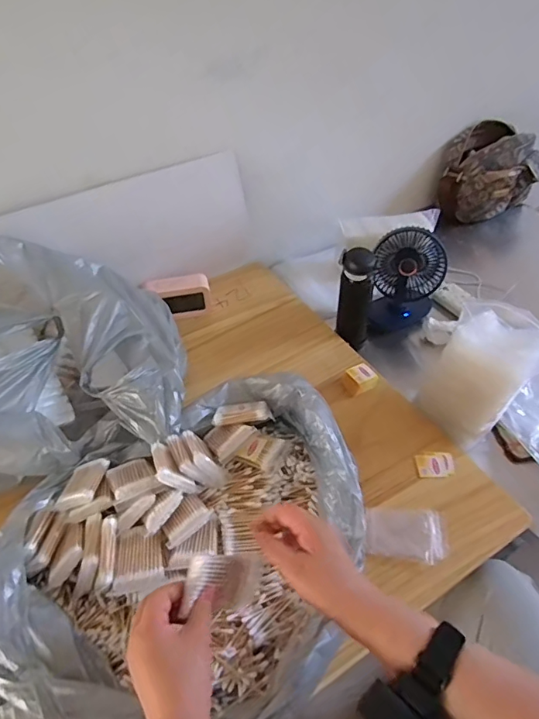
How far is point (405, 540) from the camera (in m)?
0.673
